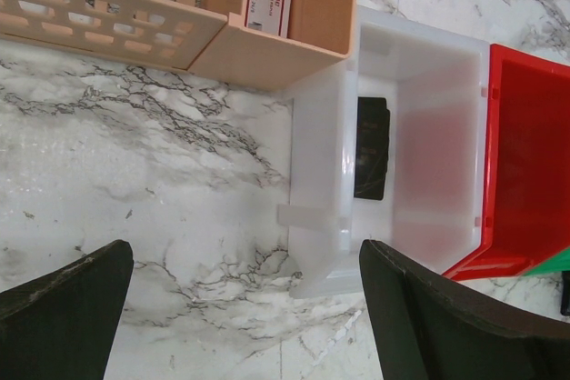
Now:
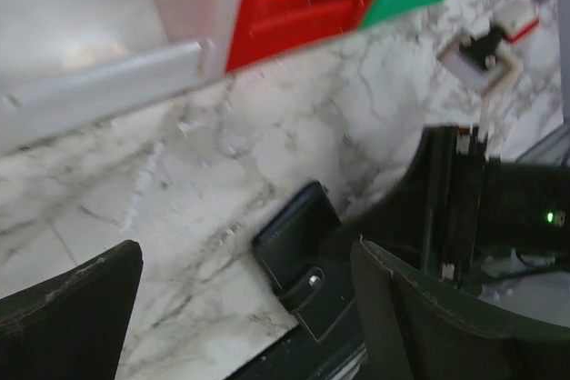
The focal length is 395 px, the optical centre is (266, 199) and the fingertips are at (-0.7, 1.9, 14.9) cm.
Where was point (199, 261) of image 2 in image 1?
out of view
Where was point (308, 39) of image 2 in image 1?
[487, 276]
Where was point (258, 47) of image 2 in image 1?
[456, 276]
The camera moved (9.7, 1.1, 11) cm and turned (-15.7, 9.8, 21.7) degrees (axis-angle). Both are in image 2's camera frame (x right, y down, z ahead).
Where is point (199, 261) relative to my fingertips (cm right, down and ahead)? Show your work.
In image 1: out of view, so can't triangulate
Depth ≈ 26.2 cm
Right of the camera = (x − centre x) × depth ÷ focal length = (199 − 266) × 26.2 ÷ 395 = -4.4 cm
Down from the camera = (y − centre y) × depth ÷ focal length = (261 − 199) × 26.2 ÷ 395 = 4.1 cm
Offset = (right, down, depth) − fingertips = (-4.4, 4.1, 26.2) − (-0.7, 1.9, 14.9) = (-3.7, 2.2, 11.3) cm
Between the fingers? no
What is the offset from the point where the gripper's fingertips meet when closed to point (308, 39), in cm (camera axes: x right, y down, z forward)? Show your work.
In image 1: (487, 276)
Lens distortion: small
Corrected for the turn = (487, 276) rotated by (15.7, -9.8, -21.7) degrees = (400, 98)
Parallax in x = 400 − 308 = 92 px
Pixels from centre = 400 − 266 = 134 px
Depth = (focal length × move right − pixels from centre × move ahead) ÷ parallax = (395 × 9.7 − 134 × 11) ÷ 92 = (3831.5 − 1474) ÷ 92 = 2357.5 ÷ 92 = 25.6 cm
Right of the camera = (x − centre x) × depth ÷ focal length = (308 − 266) × 25.6 ÷ 395 = 2.7 cm
Down from the camera = (y − centre y) × depth ÷ focal length = (39 − 199) × 25.6 ÷ 395 = -10.4 cm
Offset = (right, down, depth) − fingertips = (2.7, -10.4, 25.6) − (-0.7, 1.9, 14.9) = (3.4, -12.3, 10.7) cm
Between the fingers? no
